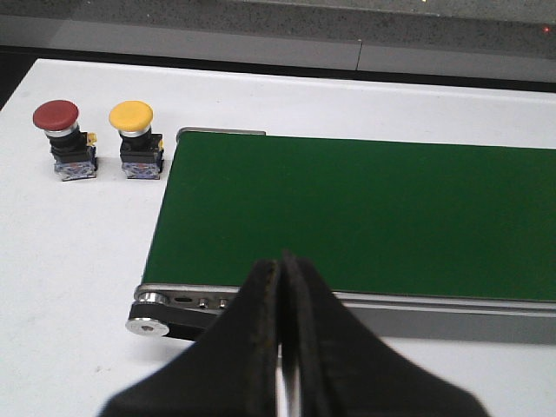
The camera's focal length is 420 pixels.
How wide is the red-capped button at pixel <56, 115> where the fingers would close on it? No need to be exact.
Roughly 4 cm.
